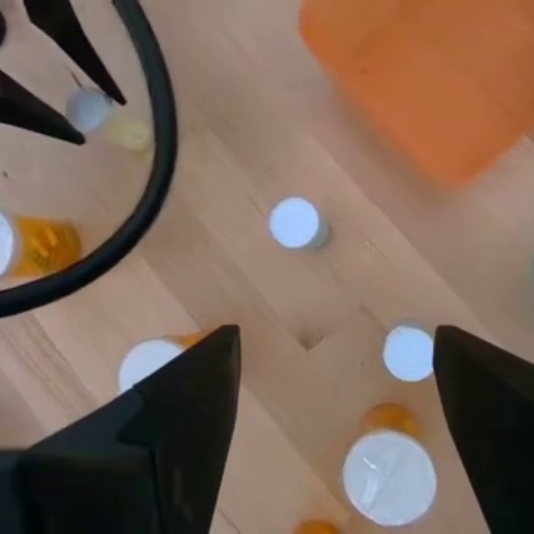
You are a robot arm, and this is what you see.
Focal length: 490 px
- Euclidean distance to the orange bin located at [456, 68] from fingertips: 10in.
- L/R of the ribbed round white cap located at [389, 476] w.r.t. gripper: Right.
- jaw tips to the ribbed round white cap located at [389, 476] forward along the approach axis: 4in.
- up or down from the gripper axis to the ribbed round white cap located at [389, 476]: Down.
